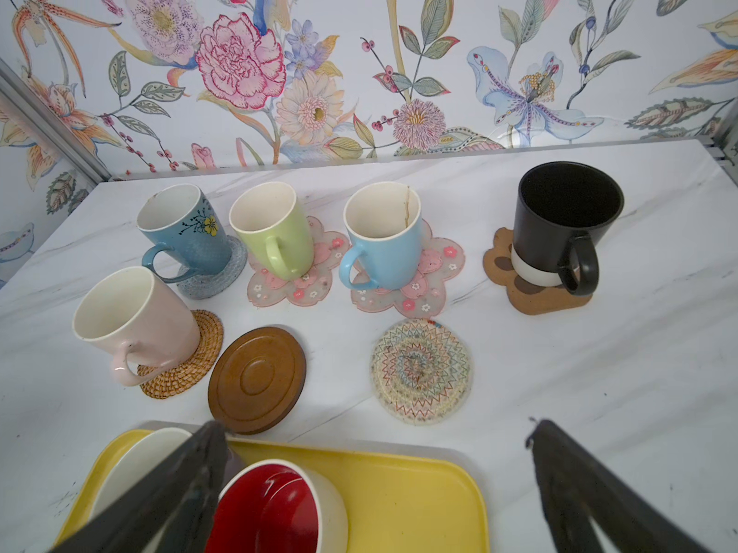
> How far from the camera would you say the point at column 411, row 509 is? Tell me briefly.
About 10.6 inches.
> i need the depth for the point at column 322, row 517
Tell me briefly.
Somewhere near 8.3 inches.
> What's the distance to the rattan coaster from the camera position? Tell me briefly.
Roughly 14.9 inches.
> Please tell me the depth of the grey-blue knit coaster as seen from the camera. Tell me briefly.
The camera is 17.6 inches from the grey-blue knit coaster.
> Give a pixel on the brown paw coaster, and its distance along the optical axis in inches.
column 533, row 298, 13.6 inches
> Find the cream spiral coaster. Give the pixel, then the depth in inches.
column 420, row 371, 12.8 inches
